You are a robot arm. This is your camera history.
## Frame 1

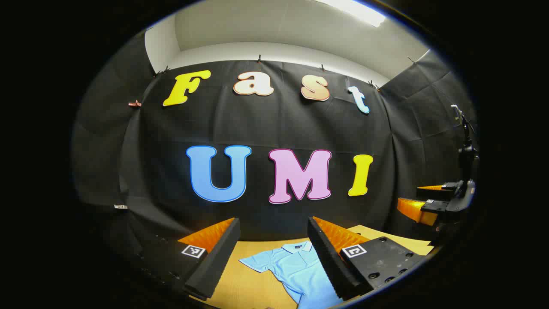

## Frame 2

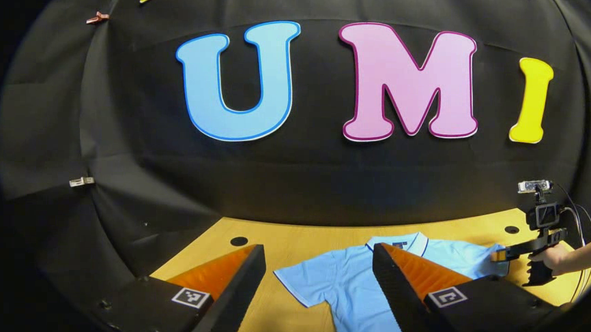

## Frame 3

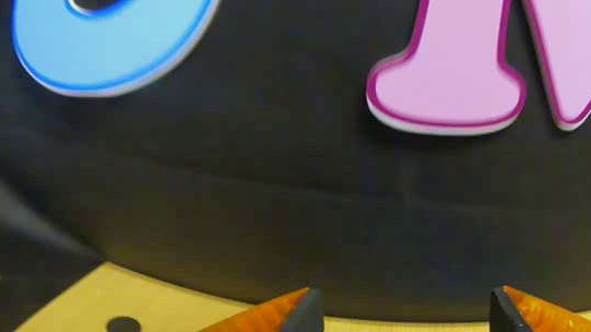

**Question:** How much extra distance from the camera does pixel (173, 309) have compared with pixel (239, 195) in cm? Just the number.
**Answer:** 13.6

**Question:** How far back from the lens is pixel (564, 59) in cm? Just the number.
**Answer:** 18.2

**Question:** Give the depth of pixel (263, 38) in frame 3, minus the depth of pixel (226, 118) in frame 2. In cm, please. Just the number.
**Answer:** -27.8

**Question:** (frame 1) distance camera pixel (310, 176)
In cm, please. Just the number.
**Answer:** 70.5

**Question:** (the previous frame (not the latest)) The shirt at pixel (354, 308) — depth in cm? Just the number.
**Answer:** 31.9

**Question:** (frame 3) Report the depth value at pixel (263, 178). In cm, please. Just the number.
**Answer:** 29.2

